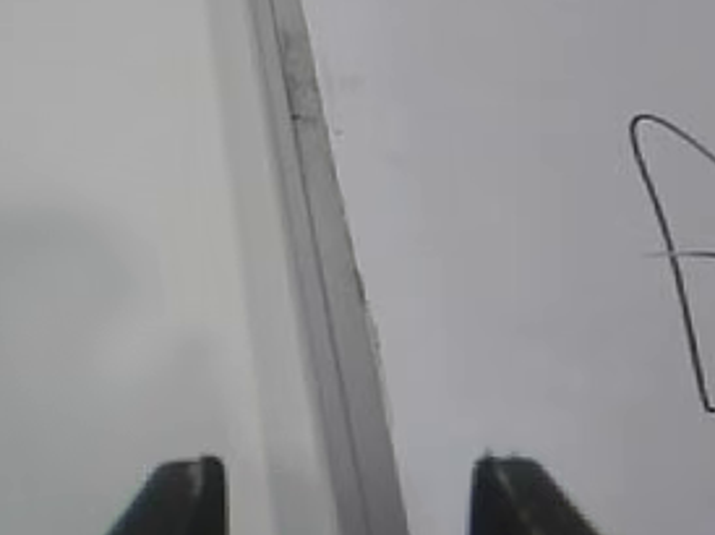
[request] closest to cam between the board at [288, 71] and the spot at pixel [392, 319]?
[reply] It looks like the spot at pixel [392, 319] is nearer.
